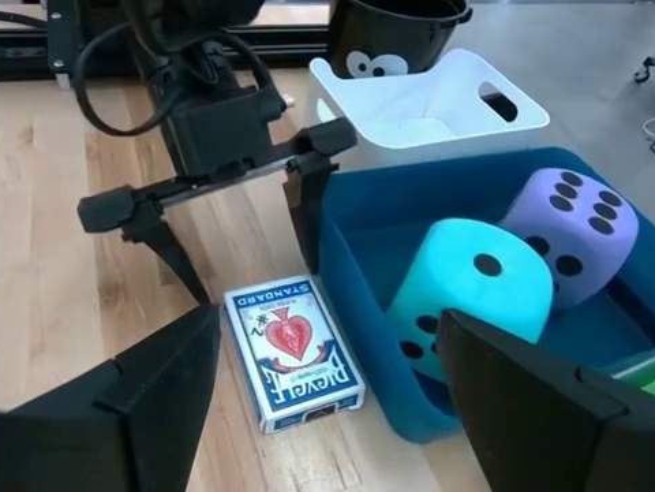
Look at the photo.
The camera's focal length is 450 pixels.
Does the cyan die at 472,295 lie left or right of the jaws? Right
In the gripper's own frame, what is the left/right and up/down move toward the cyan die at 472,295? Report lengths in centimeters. Right 9.2 centimeters, then down 5.7 centimeters
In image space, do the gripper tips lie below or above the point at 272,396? Above
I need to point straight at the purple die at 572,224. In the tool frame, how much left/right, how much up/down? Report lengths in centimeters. Right 18.2 centimeters, then down 3.5 centimeters
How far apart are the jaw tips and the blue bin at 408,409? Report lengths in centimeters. 16.3 centimeters
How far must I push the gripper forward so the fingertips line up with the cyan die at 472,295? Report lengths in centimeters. 12.8 centimeters
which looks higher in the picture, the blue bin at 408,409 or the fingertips The fingertips
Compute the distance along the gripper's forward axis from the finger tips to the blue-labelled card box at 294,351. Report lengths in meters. 0.146 meters
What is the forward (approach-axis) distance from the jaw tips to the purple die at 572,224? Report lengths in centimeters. 19.1 centimeters
